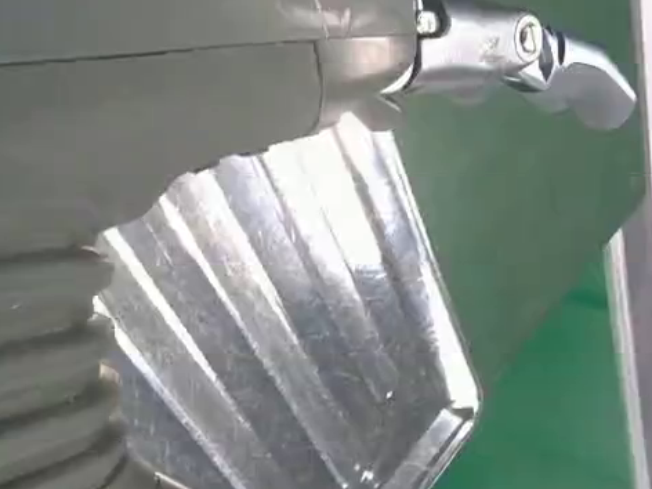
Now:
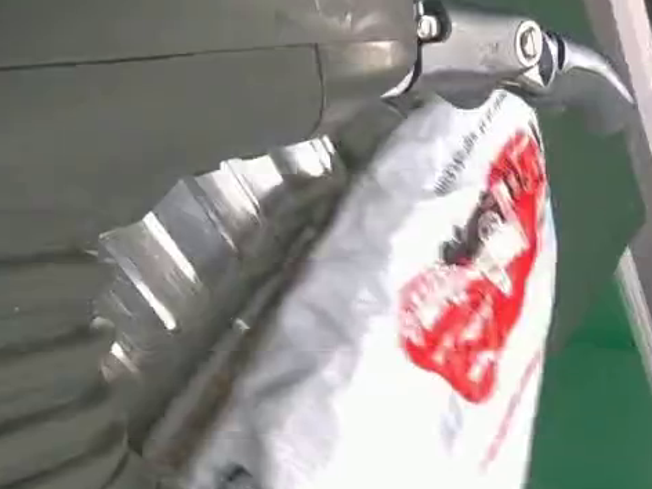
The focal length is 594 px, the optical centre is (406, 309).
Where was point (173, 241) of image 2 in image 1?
[218, 191]
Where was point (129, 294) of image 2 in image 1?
[172, 242]
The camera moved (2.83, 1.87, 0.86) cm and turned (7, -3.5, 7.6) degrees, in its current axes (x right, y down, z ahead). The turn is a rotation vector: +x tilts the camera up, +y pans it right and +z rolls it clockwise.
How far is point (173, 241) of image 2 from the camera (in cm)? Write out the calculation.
Same point in image 1: (218, 191)
Lens distortion: small
Corrected for the turn = (218, 191) rotated by (-7, 3.5, -7.6) degrees = (251, 289)
Shift in x = 251 - 173 = 78 px
Pixels from centre = 251 - 406 = -155 px
Depth = (focal length * move right - pixels from centre * move ahead) / shift = (594 * 2.83 - (-155) * 0.86) / 78 = (1681.02 - (-133.3)) / 78 = 1814.32 / 78 = 23.3 cm
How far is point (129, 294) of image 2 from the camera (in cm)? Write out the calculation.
Same point in image 1: (172, 242)
Lens distortion: small
Corrected for the turn = (172, 242) rotated by (-7, 3.5, -7.6) degrees = (212, 344)
Shift in x = 212 - 129 = 83 px
Pixels from centre = 212 - 406 = -194 px
Depth = (focal length * move right - pixels from centre * move ahead) / shift = (594 * 2.83 - (-194) * 0.86) / 83 = (1681.02 - (-166.84)) / 83 = 1847.86 / 83 = 22.3 cm
